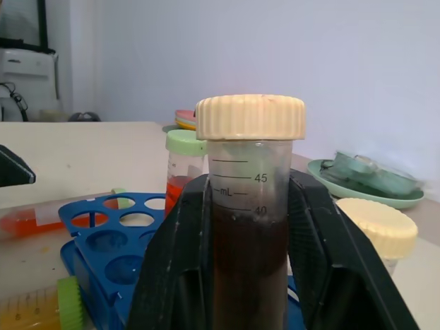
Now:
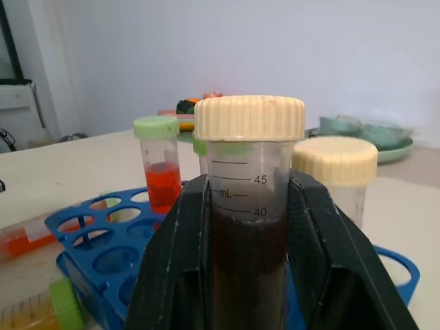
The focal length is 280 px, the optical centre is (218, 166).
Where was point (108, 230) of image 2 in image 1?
[121, 234]
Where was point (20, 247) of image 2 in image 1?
[26, 229]
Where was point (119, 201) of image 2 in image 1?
[133, 203]
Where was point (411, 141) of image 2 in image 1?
[422, 194]
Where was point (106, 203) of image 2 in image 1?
[119, 203]
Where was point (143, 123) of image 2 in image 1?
[176, 137]
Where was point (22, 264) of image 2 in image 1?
[26, 247]
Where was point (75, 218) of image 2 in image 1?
[88, 213]
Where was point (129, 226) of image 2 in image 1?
[142, 234]
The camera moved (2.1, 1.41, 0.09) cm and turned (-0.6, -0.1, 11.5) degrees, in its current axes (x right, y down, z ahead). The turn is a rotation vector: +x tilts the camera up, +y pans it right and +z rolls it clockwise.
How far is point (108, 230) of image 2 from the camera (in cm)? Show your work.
Match in image 1: (121, 234)
Lens distortion: small
With the camera's turn undone = (121, 234) rotated by (0.6, 0.1, -11.5) degrees = (137, 249)
Disparity in x = 137 − 108 = 29 px
Pixels from centre = 137 − 218 = -81 px
Depth = (focal length × move right − pixels from centre × move ahead) ÷ disparity = (280 × 2.1 − (-81) × 0.09) ÷ 29 = (588 − (-7.29)) ÷ 29 = 595.29 ÷ 29 = 20.5 cm
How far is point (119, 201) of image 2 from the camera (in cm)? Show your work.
Match in image 1: (133, 203)
Lens distortion: small
With the camera's turn undone = (133, 203) rotated by (0.6, 0.1, -11.5) degrees = (142, 216)
Disparity in x = 142 − 119 = 23 px
Pixels from centre = 142 − 218 = -76 px
Depth = (focal length × move right − pixels from centre × move ahead) ÷ disparity = (280 × 2.1 − (-76) × 0.09) ÷ 23 = (588 − (-6.84)) ÷ 23 = 594.84 ÷ 23 = 25.9 cm
